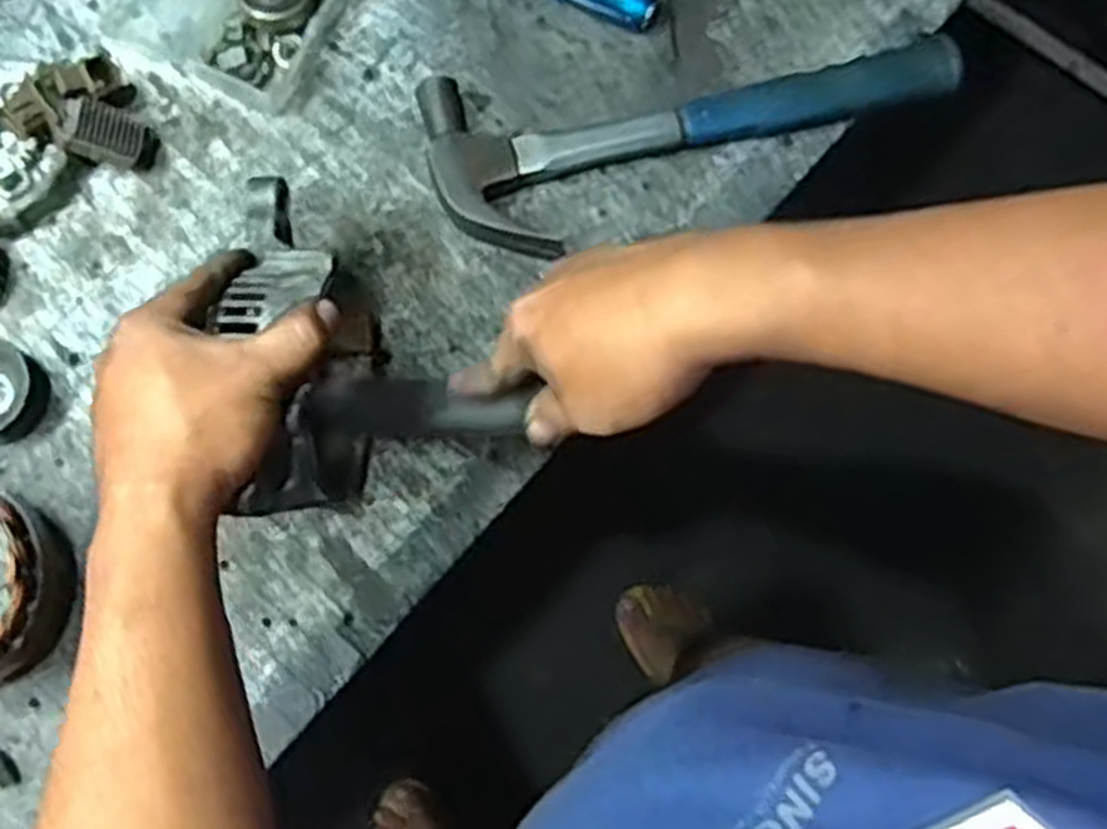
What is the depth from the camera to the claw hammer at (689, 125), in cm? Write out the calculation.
Edges: (422, 129), (960, 84)
True span parallel to the image plane ≈ 33.5 cm
Span in the image = √((960 - 422)² + (129 - 84)²) = 540 px
Focal length ≈ 1050 px
Distance from the camera = focal length · true span / span in the image = 1050 · 33.5 / 540 = 65.1 cm
